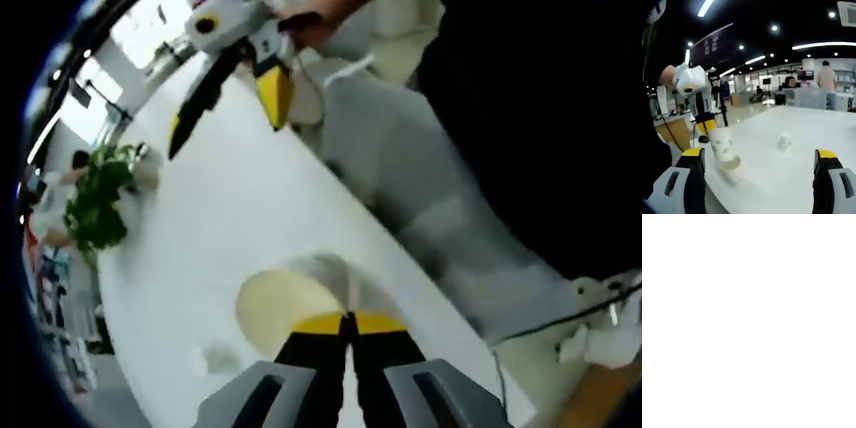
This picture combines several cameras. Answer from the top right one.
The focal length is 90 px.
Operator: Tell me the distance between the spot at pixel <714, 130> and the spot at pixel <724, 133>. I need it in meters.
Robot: Around 0.025 meters, point to point.
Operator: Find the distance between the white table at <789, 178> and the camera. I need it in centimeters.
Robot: Around 22.9 centimeters.
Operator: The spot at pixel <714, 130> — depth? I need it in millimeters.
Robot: It's about 199 millimeters away.
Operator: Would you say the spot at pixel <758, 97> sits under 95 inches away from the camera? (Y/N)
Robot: N
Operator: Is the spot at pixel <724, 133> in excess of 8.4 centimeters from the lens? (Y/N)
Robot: Y
